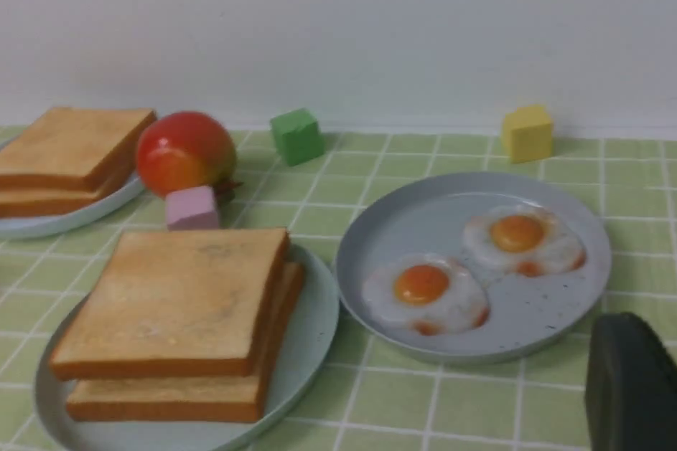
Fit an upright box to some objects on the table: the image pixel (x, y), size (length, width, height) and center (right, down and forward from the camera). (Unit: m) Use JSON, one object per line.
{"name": "gray plate", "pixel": [429, 214], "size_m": [0.181, 0.173, 0.020], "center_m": [0.091, 0.020, 0.450]}

